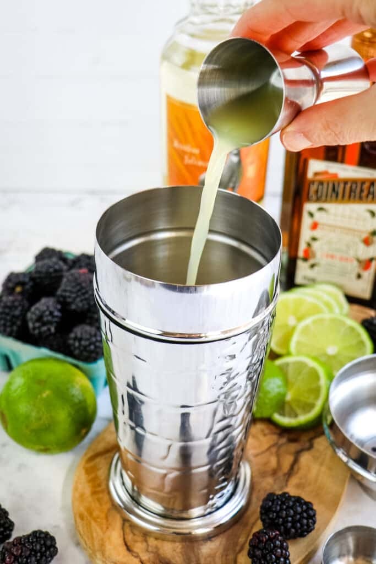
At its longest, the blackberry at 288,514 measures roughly 0.028 m.
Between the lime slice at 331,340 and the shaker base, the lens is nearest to the shaker base.
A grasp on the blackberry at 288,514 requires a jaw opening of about 0.020 m.
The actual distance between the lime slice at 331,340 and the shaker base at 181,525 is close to 0.150 m.
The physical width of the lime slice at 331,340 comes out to 0.047 m.
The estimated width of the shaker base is 0.064 m.
